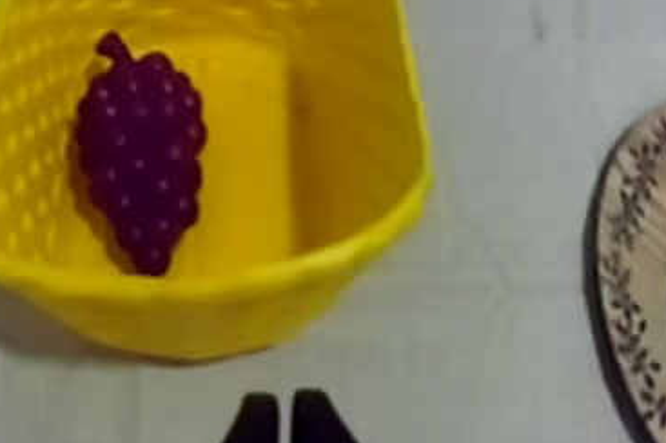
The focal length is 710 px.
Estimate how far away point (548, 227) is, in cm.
37.5
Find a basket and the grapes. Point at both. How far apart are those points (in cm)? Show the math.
Basket: pixel (202, 318), depth ≈ 25.8 cm
Grapes: pixel (140, 146), depth ≈ 33.6 cm
Difference in the image plane ≈ 8.8 cm
Depth difference = 33.6 − 25.8 = 7.8 cm
Straight-line distance = √(difference in the image plane² + depth difference²) = √(8.8² + 7.8²) = 11.8 cm
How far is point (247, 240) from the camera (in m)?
0.37
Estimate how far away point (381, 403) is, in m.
0.33
